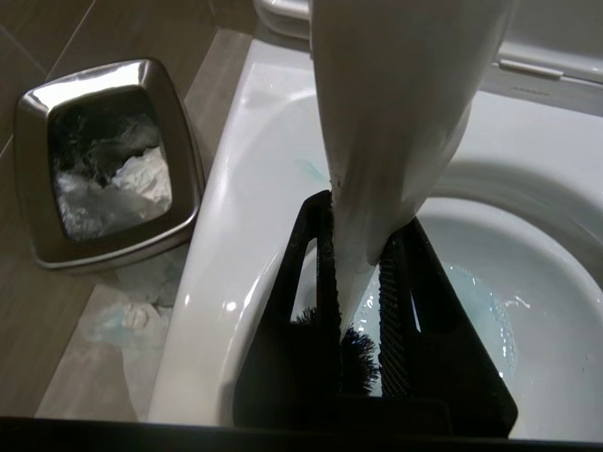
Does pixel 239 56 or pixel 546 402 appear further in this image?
pixel 239 56

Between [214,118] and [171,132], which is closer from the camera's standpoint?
[171,132]

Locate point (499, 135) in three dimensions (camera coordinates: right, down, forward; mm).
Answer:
(139, -64, 278)

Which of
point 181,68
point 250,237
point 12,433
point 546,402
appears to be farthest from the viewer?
point 181,68

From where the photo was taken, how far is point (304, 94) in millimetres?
294

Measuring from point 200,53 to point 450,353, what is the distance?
2.796ft

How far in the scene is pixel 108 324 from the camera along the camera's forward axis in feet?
2.213

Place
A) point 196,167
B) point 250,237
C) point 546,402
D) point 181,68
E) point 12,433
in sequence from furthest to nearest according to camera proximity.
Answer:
point 181,68 → point 196,167 → point 546,402 → point 250,237 → point 12,433

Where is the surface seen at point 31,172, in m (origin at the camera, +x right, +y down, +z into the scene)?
(-0.282, -0.055, 0.426)

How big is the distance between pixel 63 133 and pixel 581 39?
1.661ft

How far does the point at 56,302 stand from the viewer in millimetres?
617

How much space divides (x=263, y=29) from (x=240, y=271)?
0.605ft

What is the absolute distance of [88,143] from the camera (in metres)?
0.514

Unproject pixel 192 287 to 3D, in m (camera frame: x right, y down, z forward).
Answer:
(-0.068, 0.038, 0.255)

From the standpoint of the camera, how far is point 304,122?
287mm

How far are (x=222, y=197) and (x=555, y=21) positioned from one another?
0.228 metres

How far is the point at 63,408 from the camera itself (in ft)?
2.084

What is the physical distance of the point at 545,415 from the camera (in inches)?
12.75

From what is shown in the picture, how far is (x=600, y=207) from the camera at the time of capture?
26.3cm

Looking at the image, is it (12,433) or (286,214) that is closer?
(12,433)

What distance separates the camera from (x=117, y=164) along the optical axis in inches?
21.70

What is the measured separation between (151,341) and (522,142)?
1.962 ft

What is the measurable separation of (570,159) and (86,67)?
573mm
